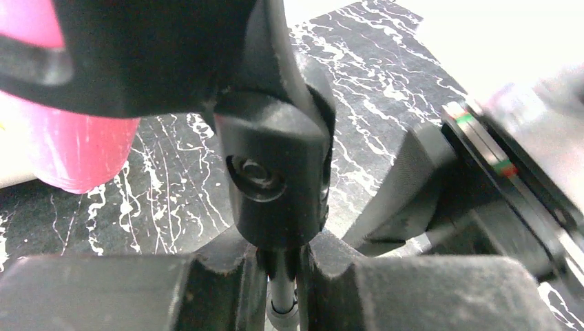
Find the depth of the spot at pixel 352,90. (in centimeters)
50.6 centimeters
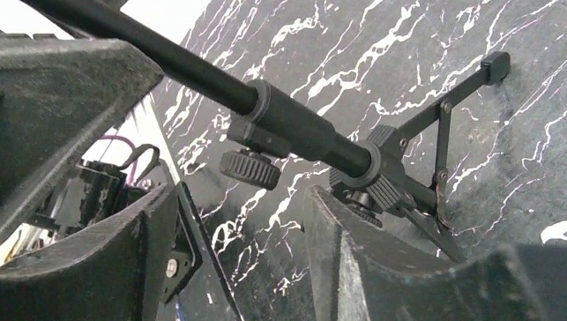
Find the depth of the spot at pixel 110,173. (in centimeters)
38.9 centimeters
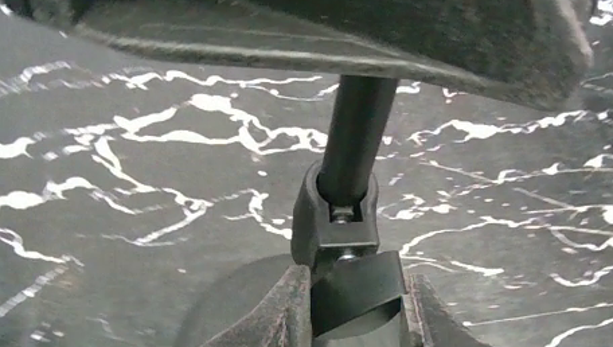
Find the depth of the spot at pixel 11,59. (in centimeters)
35.9 centimeters
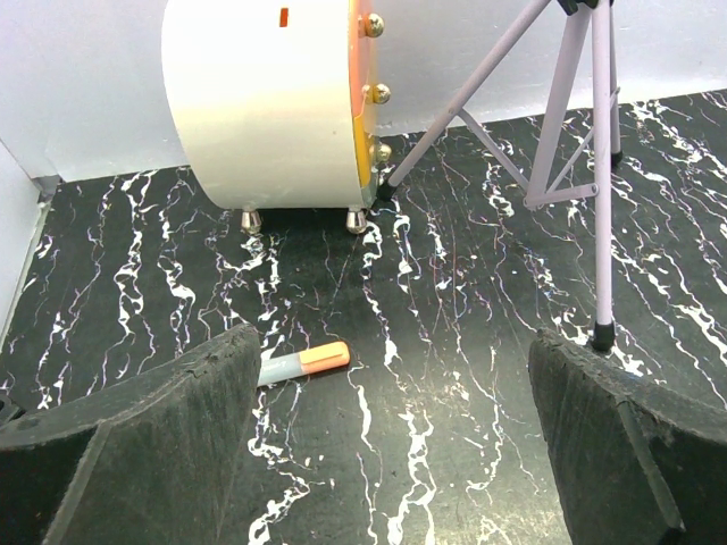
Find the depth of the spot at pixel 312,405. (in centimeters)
44.9 centimeters
